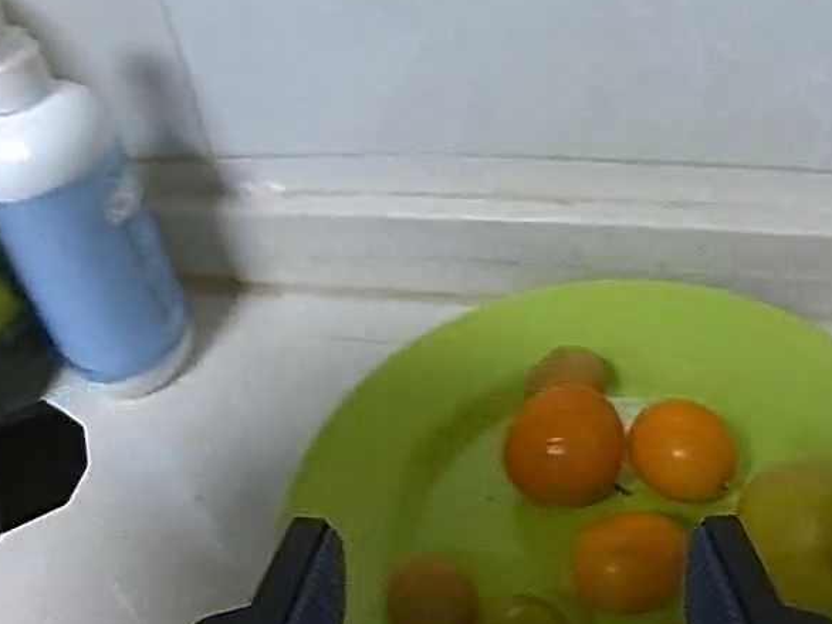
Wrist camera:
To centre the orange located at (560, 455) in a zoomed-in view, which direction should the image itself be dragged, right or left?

left

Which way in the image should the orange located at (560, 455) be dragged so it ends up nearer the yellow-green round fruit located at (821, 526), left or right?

right

